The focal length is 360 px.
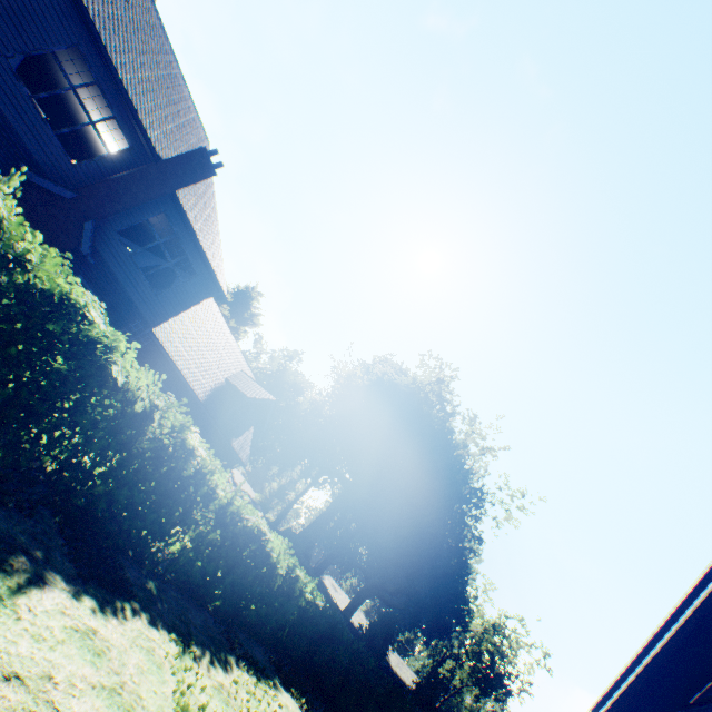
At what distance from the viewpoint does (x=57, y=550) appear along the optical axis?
5.04 meters

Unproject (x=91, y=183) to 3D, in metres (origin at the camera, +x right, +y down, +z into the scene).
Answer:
(-9.02, -5.90, 12.15)

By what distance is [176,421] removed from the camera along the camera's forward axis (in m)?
6.96

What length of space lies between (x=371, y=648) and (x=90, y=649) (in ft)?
78.7

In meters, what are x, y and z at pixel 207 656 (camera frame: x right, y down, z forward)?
(-3.03, 6.14, 7.26)

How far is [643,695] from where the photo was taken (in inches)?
195

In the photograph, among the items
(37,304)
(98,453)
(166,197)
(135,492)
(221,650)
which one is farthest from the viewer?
(166,197)

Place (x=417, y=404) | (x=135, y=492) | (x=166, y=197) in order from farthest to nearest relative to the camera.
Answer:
(x=417, y=404) > (x=166, y=197) > (x=135, y=492)

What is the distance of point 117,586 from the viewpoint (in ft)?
18.8

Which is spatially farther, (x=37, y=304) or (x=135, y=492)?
(x=135, y=492)

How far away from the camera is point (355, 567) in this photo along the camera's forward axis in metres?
53.7

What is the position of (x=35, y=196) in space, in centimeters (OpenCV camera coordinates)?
(-983, -489, 1090)

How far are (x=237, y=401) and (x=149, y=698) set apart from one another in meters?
16.5

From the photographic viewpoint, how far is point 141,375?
6.97m

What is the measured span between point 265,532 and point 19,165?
12855 millimetres

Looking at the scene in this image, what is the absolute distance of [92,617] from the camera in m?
4.66

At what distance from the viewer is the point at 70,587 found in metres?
4.70

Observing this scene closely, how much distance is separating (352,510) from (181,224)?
47901mm

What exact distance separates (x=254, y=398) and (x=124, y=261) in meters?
9.34

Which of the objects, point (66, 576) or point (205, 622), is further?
point (205, 622)

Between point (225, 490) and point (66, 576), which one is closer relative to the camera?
point (66, 576)

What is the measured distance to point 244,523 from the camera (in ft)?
30.6

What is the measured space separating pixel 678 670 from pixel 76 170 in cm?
1825
